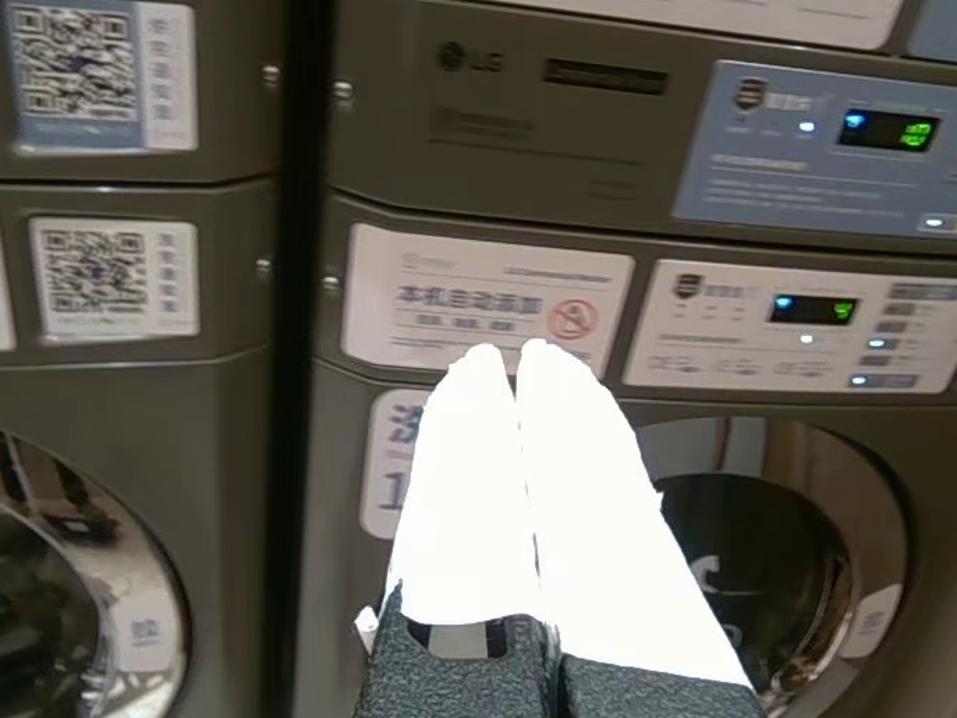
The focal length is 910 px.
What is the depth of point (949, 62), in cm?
56.4
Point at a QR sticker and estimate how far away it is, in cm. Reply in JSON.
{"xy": [73, 41], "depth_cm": 51.2}
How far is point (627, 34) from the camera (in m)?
0.53
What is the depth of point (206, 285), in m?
0.62
